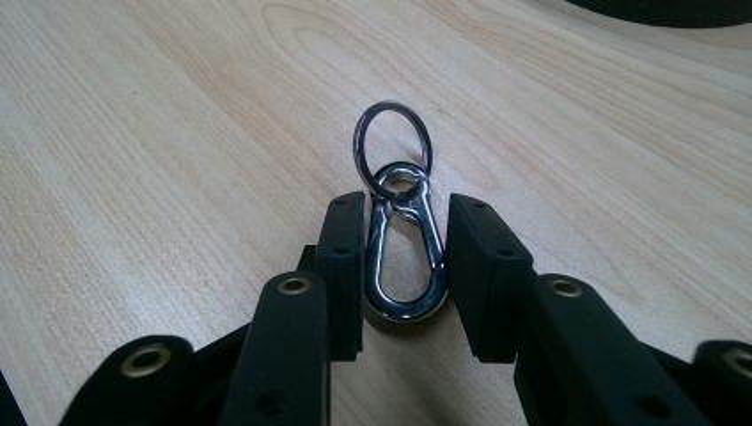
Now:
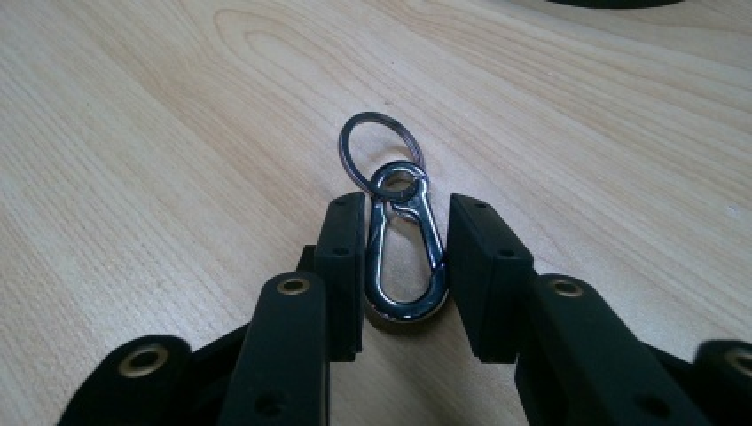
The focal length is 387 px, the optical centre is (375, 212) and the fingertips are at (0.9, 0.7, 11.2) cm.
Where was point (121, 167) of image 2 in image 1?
[168, 159]
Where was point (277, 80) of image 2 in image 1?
[327, 80]
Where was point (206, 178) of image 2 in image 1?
[255, 176]
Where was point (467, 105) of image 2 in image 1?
[522, 118]
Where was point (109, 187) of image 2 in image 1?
[155, 179]
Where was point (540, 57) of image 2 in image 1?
[596, 73]
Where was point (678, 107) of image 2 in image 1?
[740, 133]
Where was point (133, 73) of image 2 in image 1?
[181, 64]
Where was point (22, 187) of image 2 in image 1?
[67, 173]
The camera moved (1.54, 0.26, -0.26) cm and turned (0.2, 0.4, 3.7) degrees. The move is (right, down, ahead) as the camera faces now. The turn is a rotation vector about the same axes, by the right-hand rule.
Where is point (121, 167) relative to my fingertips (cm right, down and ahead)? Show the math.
In image 1: (168, 159)
Lens distortion: small
Corrected for the turn = (168, 159) rotated by (-0.2, -0.4, -3.7) degrees = (162, 174)
Parallax in x = 162 - 121 = 41 px
Pixels from centre = 162 - 375 = -213 px
Depth = (focal length * move right - pixels from centre * move ahead) / parallax = (387 * 1.54 - (-213) * (-0.26)) / 41 = (595.98 - 55.38) / 41 = 540.6 / 41 = 13.2 cm
Right of the camera = (x - centre x) * depth / focal length = (121 - 375) * 13.2 / 387 = -8.7 cm
Down from the camera = (y - centre y) * depth / focal length = (167 - 212) * 13.2 / 387 = -1.5 cm
Offset = (right, down, depth) - fingertips = (-8.7, -1.5, 13.2) - (0.9, 0.7, 11.2) = (-9.6, -2.2, 2.0) cm
Is that point where the fingertips would close? no
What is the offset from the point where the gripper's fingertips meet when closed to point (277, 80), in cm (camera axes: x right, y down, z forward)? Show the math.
In image 1: (327, 80)
Lens distortion: small
Corrected for the turn = (327, 80) rotated by (-0.2, -0.4, -3.7) degrees = (316, 85)
Parallax in x = 316 - 277 = 39 px
Pixels from centre = 316 - 375 = -59 px
Depth = (focal length * move right - pixels from centre * move ahead) / parallax = (387 * 1.54 - (-59) * (-0.26)) / 39 = (595.98 - 15.34) / 39 = 580.64 / 39 = 14.9 cm
Right of the camera = (x - centre x) * depth / focal length = (277 - 375) * 14.9 / 387 = -3.8 cm
Down from the camera = (y - centre y) * depth / focal length = (80 - 212) * 14.9 / 387 = -5.1 cm
Offset = (right, down, depth) - fingertips = (-3.8, -5.1, 14.9) - (0.9, 0.7, 11.2) = (-4.7, -5.8, 3.7) cm
Is that point where the fingertips would close? no
